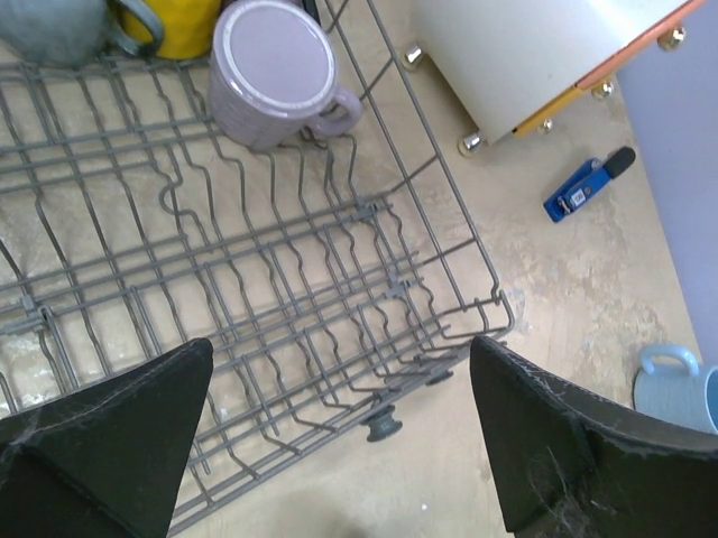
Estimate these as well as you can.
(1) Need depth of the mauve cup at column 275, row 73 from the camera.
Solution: Roughly 341 millimeters from the viewpoint.
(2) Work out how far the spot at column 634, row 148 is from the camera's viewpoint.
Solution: About 708 millimeters from the camera.
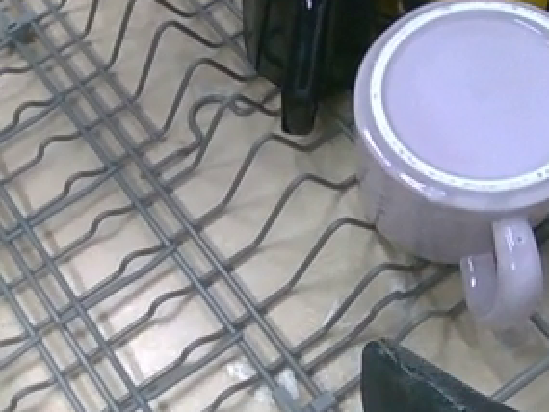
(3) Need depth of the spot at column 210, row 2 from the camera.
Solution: Roughly 466 millimeters from the viewpoint.
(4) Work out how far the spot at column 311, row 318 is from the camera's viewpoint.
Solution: About 382 millimeters from the camera.
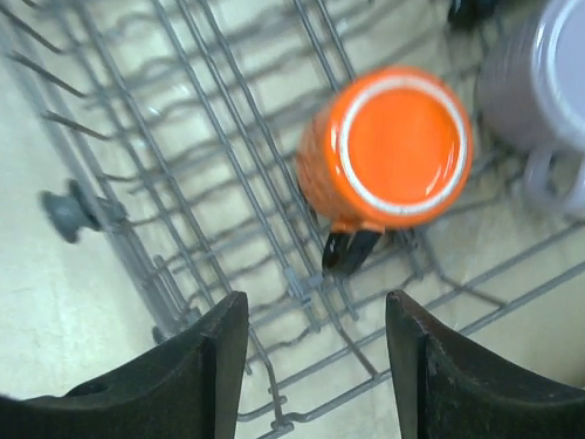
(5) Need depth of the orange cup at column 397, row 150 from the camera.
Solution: Roughly 236 millimeters from the viewpoint.
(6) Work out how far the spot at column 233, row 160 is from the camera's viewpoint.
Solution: About 317 millimeters from the camera.
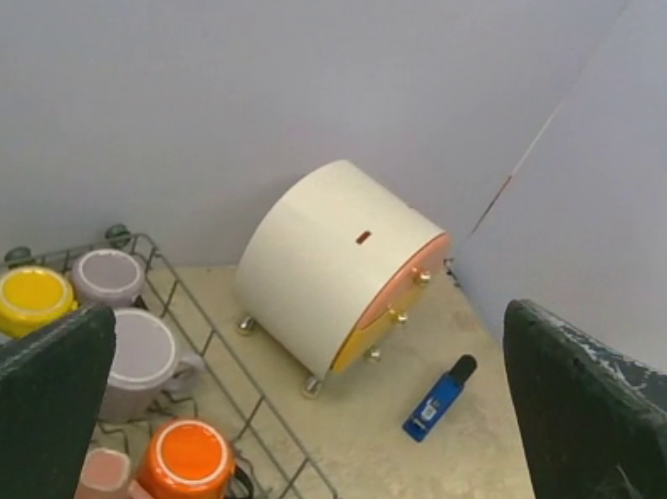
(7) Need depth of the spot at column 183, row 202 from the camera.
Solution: Roughly 866 millimeters from the viewpoint.
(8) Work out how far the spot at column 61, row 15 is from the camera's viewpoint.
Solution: About 622 millimeters from the camera.
